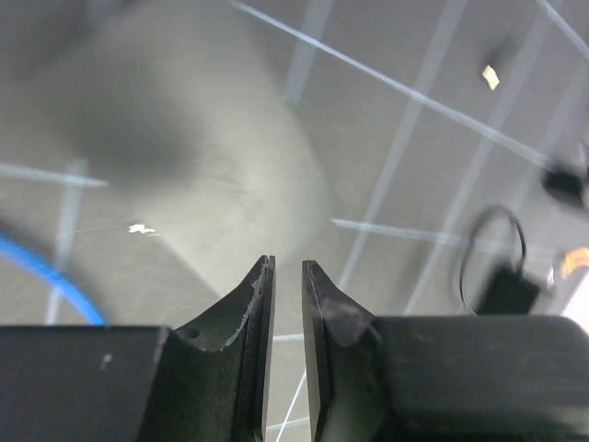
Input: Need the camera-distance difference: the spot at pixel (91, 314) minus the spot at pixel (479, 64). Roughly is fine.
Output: -4 in
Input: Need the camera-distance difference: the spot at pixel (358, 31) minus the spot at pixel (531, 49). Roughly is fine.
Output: -4 in
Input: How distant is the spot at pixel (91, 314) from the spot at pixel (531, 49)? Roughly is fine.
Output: 16 in
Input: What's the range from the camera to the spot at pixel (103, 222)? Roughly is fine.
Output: 8 in
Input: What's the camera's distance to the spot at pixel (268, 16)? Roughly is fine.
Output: 8 in
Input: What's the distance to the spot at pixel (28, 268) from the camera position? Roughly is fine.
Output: 7 in
